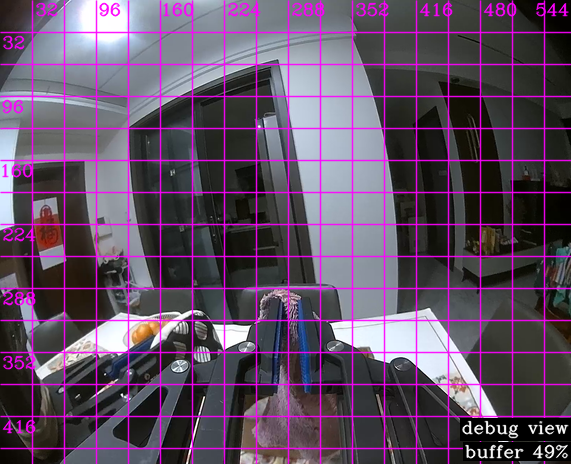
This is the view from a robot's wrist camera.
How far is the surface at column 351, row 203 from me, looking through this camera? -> 4.4 feet
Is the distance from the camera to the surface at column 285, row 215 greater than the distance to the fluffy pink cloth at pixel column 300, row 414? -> yes
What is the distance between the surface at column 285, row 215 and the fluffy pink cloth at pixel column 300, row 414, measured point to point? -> 4.9 feet
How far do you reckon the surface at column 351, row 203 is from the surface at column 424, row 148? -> 7.6 feet
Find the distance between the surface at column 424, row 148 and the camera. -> 8.4 feet
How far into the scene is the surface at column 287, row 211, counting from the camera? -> 5.1 feet
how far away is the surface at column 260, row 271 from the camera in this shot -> 11.2 feet
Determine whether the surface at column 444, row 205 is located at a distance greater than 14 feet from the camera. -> no
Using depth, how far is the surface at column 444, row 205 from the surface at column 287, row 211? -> 7.2 feet
